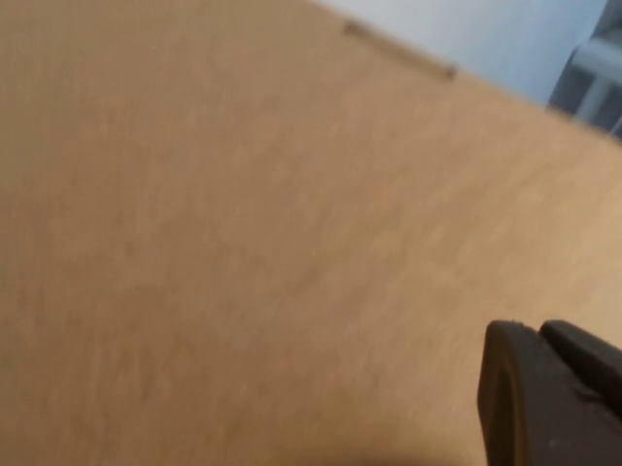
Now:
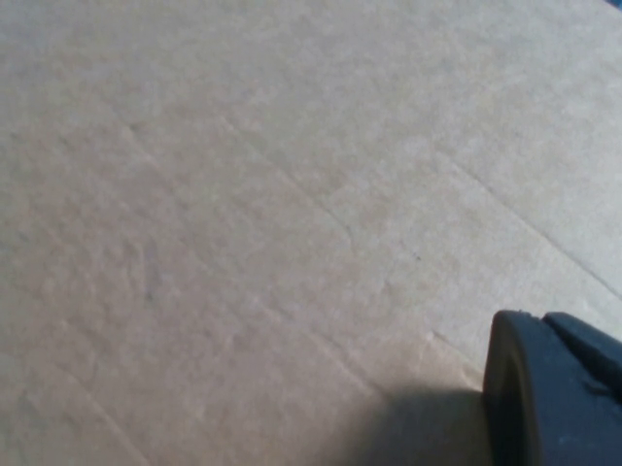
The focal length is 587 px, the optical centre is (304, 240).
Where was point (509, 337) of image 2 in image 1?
on the gripper
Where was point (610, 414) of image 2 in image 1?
on the gripper
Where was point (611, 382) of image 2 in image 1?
on the gripper
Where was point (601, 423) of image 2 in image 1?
on the gripper
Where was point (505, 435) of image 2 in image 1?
on the gripper
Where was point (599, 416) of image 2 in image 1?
on the gripper
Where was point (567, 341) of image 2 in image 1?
on the gripper
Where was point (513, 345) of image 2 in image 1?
on the gripper
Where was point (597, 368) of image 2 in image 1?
on the gripper
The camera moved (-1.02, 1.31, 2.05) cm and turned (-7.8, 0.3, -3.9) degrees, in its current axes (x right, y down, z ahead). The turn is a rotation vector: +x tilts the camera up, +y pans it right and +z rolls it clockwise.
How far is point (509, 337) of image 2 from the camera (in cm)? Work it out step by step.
Match in image 1: it moves with the camera, so can't triangulate
Depth ≈ 10.3 cm
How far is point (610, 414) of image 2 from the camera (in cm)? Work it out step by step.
Match in image 1: it moves with the camera, so can't triangulate
Depth ≈ 7.9 cm
